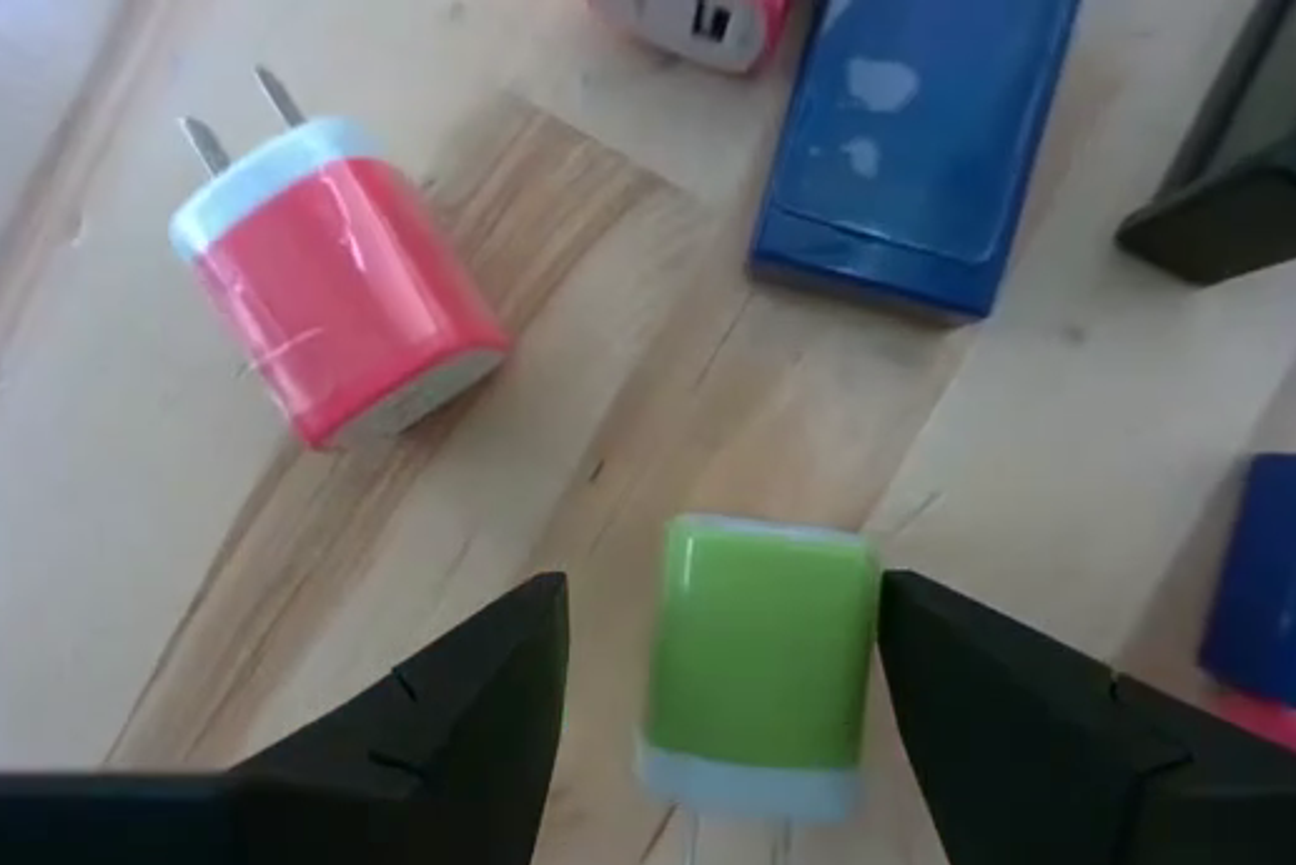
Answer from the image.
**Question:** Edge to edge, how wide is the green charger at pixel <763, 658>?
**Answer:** 0.026 meters

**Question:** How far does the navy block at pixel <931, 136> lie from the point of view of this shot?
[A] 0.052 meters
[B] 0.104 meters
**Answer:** [B]

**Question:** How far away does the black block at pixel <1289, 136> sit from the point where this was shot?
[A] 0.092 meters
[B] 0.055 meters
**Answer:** [A]

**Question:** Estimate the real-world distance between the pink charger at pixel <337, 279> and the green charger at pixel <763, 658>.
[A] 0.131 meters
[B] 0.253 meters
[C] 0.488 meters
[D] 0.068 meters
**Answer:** [D]

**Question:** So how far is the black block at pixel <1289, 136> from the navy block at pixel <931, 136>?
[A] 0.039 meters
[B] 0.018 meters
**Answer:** [A]

